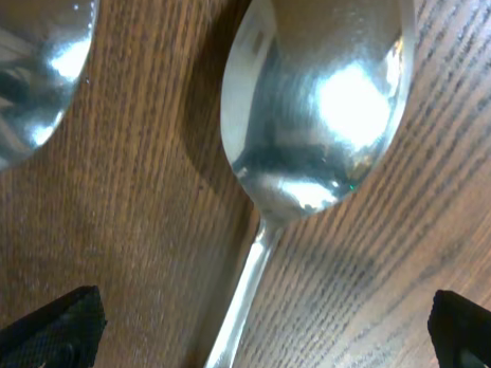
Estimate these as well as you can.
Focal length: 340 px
To face the spoon at 11,36 head-on, the hand should translate 0.05 m to the left and 0.07 m up.
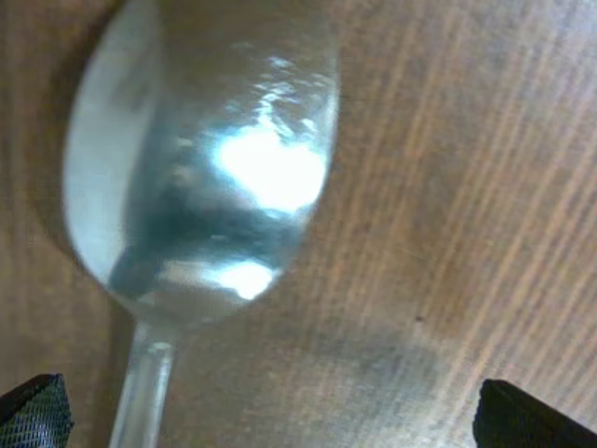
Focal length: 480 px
To face the spoon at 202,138 head-on, the hand should translate 0.01 m to the left and 0.05 m up.
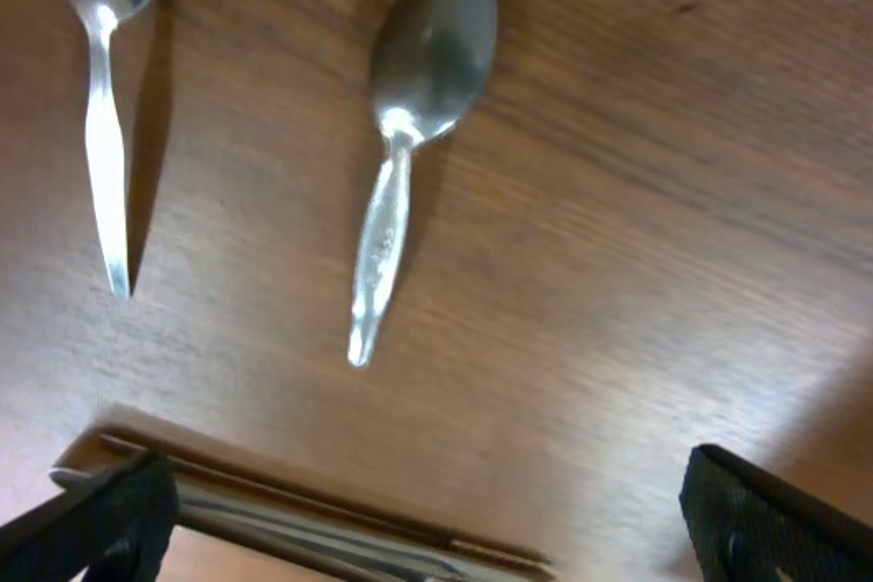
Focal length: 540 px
To face the spoon at 434,53 head-on, the hand should translate 0.00 m to the right and 0.07 m up.
